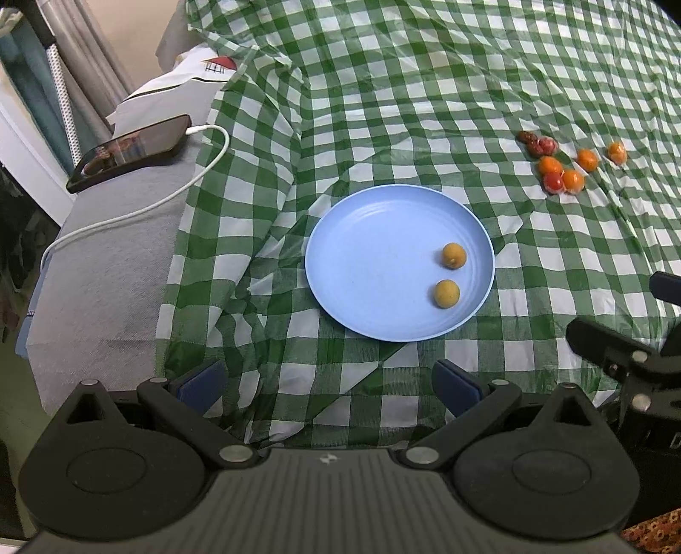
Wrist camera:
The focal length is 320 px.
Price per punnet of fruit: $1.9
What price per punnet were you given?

The price given is $1.9 per punnet.

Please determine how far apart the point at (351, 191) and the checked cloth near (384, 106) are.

The vector from the point at (351, 191) to the checked cloth near (384, 106) has a length of 23.1 centimeters.

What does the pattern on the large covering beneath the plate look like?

It has a green and white checked pattern.

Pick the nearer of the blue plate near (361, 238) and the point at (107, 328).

In the comparison between the blue plate near (361, 238) and the point at (107, 328), the closer to the camera is the point at (107, 328).

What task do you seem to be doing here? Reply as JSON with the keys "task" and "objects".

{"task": "moving small round items to or from a plate", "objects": ["small round items", "plate"]}

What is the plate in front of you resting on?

A checked cloth

